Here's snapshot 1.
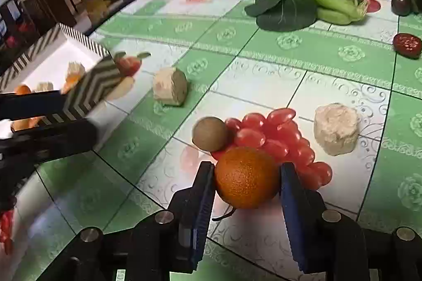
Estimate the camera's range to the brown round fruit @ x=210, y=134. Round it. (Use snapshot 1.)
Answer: 15 centimeters
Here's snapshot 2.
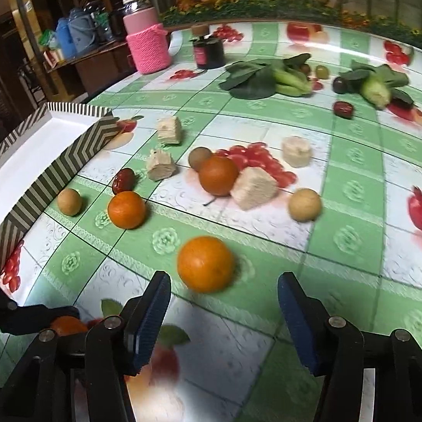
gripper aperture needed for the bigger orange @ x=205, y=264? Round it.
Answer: 3 centimeters
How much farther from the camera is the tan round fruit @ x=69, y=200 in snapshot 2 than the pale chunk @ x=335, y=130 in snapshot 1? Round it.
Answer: 5 centimeters
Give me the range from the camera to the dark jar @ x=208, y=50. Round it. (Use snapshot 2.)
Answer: 35 centimeters
